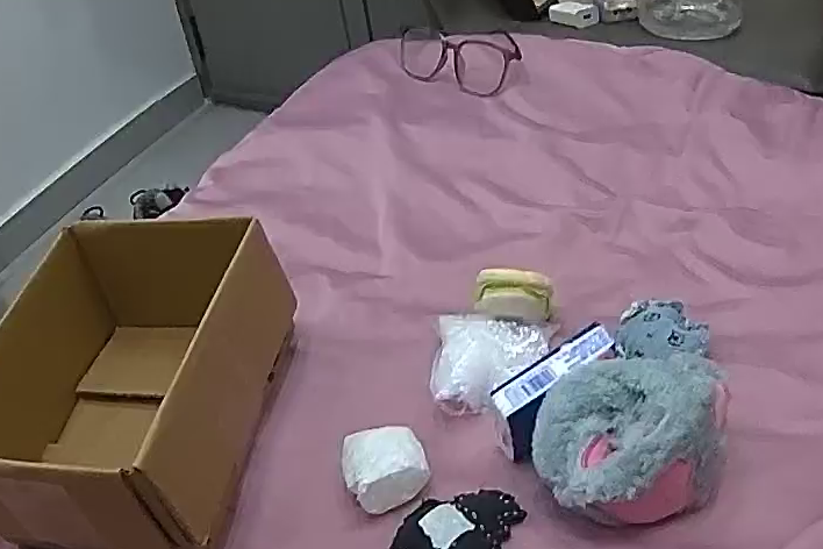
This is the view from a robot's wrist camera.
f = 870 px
Q: If a gripper meant to grasp the leftmost of the white soft block located at (386, 466) or the grey fluffy slipper located at (628, 444) in the image slipped onto the other one, which did it end up grasping?
A: The grey fluffy slipper.
Q: To decrease the gap between the grey fluffy slipper located at (628, 444) and the white soft block located at (386, 466) by moving only the grey fluffy slipper located at (628, 444), do I sweep it left or right in the image?
A: Left.
